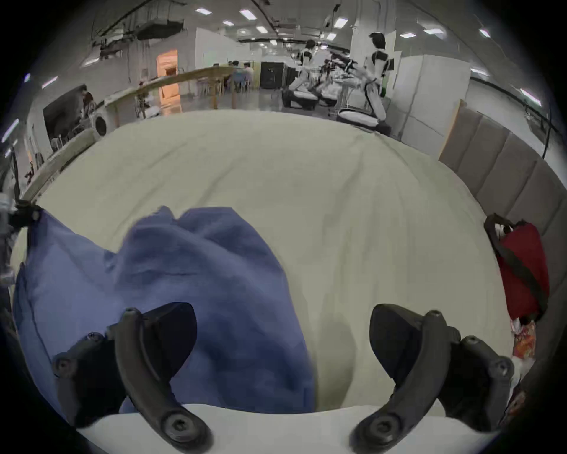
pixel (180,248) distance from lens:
14 centimeters
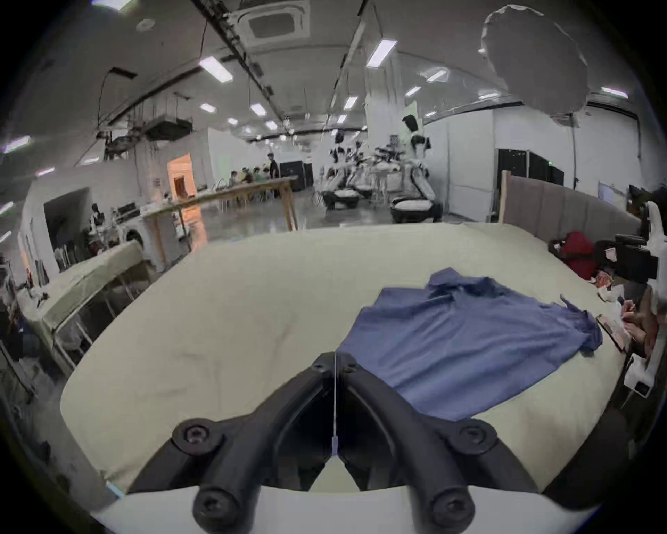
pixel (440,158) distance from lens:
290 centimeters
